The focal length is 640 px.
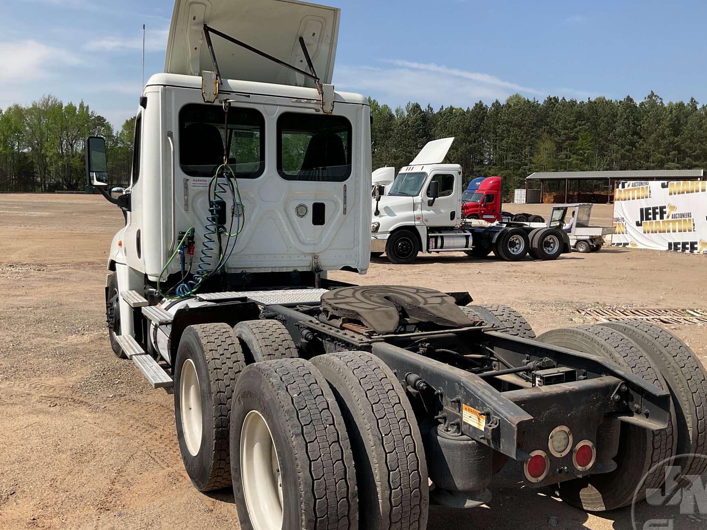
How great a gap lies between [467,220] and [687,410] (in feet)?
61.0

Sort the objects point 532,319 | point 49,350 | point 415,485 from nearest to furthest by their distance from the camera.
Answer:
point 415,485 < point 49,350 < point 532,319

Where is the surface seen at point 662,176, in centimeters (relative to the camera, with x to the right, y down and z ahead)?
(3044, -878, 6355)

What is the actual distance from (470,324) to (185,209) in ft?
9.18

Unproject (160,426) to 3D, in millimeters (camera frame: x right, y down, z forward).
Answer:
(-1587, 1324, 5231)

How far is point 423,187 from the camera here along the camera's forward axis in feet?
63.4

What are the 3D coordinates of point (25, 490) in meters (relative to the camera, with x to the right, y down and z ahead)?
(-2.09, 1.44, 4.05)

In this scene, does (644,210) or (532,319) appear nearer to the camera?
(532,319)

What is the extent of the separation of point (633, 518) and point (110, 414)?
410 centimetres

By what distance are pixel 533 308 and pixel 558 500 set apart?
720cm

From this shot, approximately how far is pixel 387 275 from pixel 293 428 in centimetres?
1308

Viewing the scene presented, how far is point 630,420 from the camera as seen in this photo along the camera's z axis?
9.97 ft

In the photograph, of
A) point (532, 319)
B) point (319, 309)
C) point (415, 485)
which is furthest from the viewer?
point (532, 319)

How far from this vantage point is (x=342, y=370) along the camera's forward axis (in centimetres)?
310

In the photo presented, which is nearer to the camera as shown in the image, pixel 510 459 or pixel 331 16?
pixel 510 459

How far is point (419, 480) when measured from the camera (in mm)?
2736

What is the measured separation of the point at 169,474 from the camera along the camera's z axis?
14.3 feet

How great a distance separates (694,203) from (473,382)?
22.1 meters

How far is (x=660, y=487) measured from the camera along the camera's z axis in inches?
137

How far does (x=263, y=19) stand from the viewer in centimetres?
589

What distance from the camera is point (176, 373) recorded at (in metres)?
4.52

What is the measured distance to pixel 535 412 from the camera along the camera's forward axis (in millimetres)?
2837

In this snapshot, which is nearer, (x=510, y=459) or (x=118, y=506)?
(x=510, y=459)
